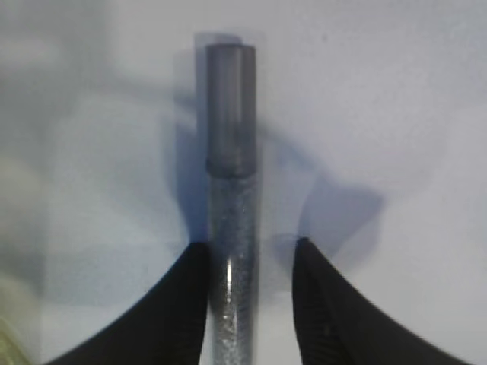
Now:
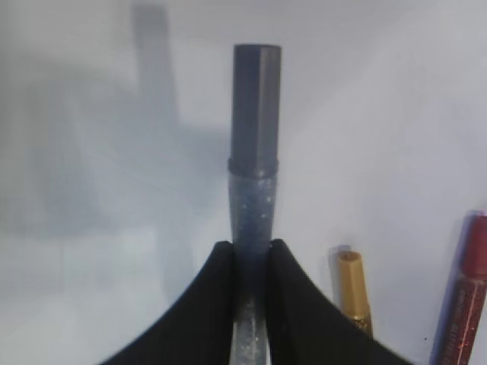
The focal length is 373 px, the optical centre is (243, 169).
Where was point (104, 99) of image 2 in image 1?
[180, 72]
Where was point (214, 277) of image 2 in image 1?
on the gripper
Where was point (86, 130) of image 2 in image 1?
[159, 123]
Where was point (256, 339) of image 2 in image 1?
moved
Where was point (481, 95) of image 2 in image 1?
out of view
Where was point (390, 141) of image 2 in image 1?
out of view
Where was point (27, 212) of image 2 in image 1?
[99, 242]
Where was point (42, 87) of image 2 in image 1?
[87, 65]
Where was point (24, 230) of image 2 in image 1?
[100, 264]
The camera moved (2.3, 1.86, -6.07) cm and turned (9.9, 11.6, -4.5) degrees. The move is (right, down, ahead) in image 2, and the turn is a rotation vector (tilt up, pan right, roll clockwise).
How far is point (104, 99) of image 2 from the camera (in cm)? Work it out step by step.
In image 1: (180, 72)
Lens distortion: small
Without the rotation = (180, 72) rotated by (-9.9, -11.6, 4.5) degrees = (107, 128)
Parallax in y = 128 − 99 = 29 px
Pixels from centre = 128 − 169 = -41 px
Depth = (focal length × move down − pixels from centre × move ahead) ÷ parallax = (373 × 1.86 − (-41) × (-6.07)) ÷ 29 = (693.78 − 248.87) ÷ 29 = 444.91 ÷ 29 = 15.3 cm
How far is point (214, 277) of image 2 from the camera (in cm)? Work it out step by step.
In image 1: it moves with the camera, so can't triangulate
Depth ≈ 9.4 cm
